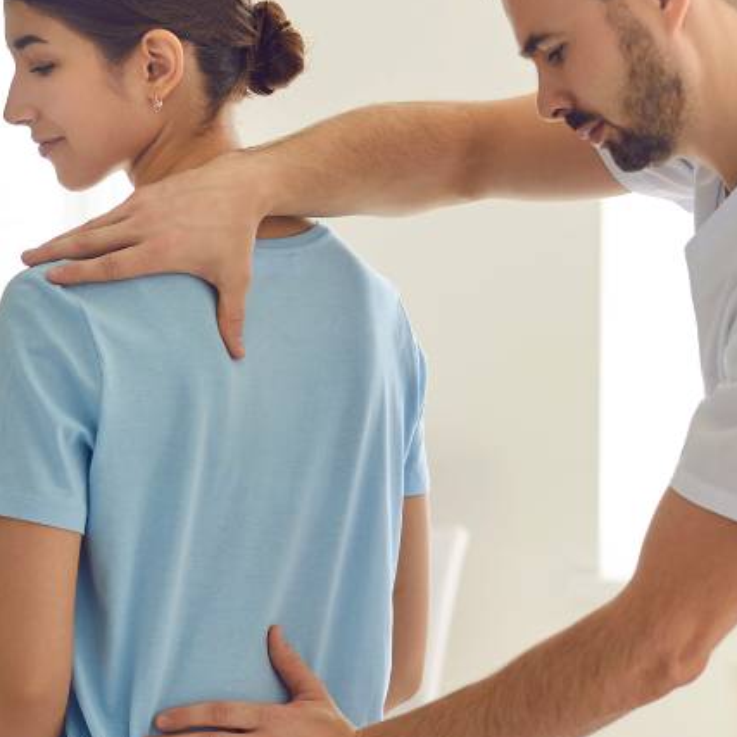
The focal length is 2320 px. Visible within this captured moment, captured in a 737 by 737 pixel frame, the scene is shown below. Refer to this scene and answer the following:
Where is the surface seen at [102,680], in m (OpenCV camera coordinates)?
(-0.19, 0.22, 1.62)

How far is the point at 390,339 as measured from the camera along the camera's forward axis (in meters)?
1.71

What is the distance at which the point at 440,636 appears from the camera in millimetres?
3661

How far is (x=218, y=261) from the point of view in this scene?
1.63 meters

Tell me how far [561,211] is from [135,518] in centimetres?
220

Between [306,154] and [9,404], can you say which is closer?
[9,404]

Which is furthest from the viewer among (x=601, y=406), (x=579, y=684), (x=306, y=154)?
(x=601, y=406)

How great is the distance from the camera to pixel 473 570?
3830mm

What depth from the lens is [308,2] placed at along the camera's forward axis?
4093 millimetres

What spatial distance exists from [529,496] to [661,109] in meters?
2.19

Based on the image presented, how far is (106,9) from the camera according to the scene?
1.68m

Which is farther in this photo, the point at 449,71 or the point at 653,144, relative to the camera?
the point at 449,71

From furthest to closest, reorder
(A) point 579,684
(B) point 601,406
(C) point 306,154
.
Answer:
(B) point 601,406 > (C) point 306,154 > (A) point 579,684

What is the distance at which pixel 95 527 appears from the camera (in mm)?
1584

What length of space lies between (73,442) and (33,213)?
3861mm

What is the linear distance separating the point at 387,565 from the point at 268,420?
165 millimetres

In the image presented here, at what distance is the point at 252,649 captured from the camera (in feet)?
5.41

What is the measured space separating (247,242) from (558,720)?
0.40 m

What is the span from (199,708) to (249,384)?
0.75ft

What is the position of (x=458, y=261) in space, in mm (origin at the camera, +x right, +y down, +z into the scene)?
(148, -177, 3845)

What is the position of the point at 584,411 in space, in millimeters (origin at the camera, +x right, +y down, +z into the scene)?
(341, 68, 3667)

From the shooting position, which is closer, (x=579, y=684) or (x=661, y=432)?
(x=579, y=684)

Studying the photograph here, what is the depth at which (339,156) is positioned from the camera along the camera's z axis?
1912 mm
